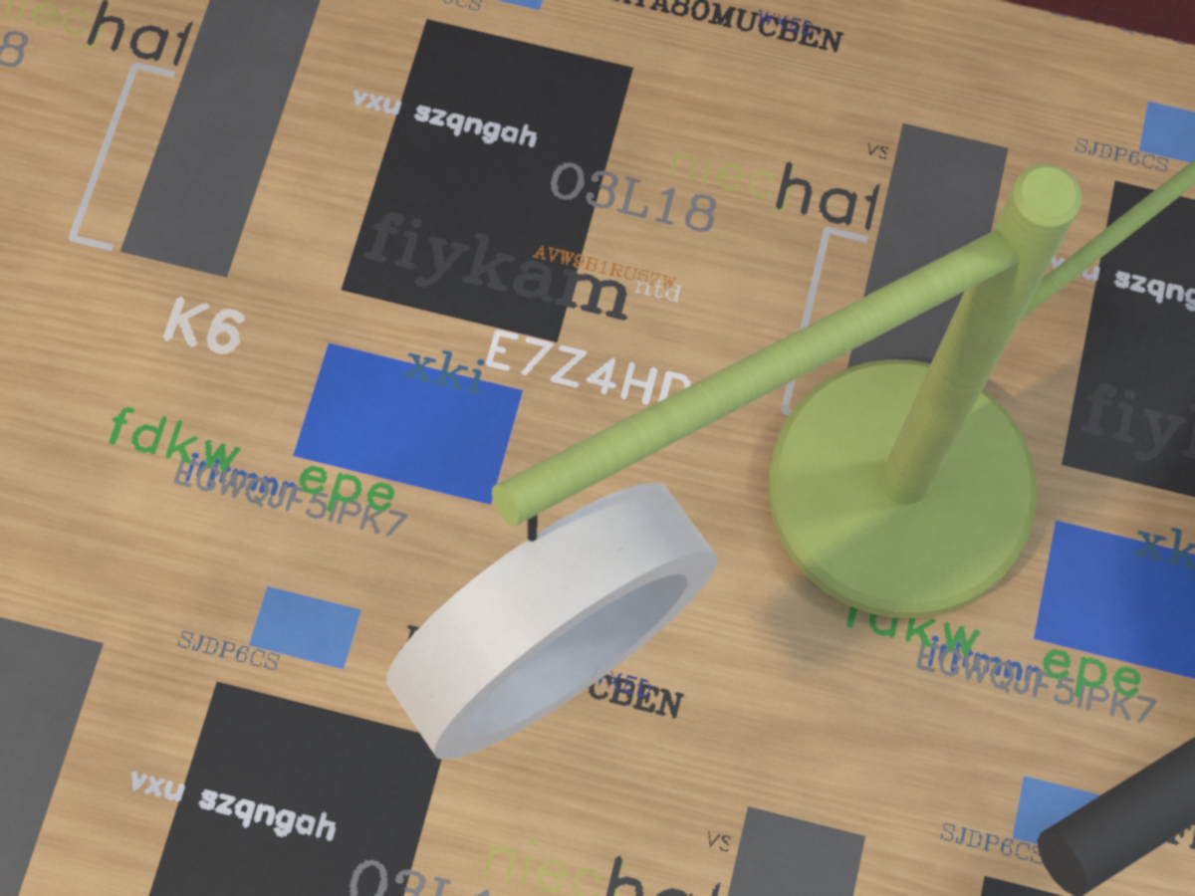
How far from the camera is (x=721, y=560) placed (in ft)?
2.721

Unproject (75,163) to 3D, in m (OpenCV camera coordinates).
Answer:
(-0.208, -0.113, 0.877)

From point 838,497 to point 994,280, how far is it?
0.655ft

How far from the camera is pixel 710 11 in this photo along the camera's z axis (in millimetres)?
909

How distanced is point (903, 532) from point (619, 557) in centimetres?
26.2

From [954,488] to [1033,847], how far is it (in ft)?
0.443

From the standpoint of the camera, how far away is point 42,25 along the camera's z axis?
0.898 m

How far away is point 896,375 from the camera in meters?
0.842

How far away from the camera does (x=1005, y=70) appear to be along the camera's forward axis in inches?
35.60

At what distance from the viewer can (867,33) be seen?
35.75 inches

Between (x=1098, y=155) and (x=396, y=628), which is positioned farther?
(x=1098, y=155)

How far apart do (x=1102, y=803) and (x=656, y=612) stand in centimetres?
14.7

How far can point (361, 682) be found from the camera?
0.809 m

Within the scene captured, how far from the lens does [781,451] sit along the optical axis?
83.0 centimetres

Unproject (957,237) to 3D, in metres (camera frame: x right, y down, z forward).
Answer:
(0.143, -0.084, 0.878)

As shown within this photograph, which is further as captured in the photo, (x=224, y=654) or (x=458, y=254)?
(x=458, y=254)

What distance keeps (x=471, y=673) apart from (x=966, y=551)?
0.295m

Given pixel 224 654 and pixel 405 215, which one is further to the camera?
pixel 405 215

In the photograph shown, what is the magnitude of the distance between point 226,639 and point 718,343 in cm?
22.0

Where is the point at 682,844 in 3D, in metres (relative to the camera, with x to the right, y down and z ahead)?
(0.031, 0.143, 0.793)

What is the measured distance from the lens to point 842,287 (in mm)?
869
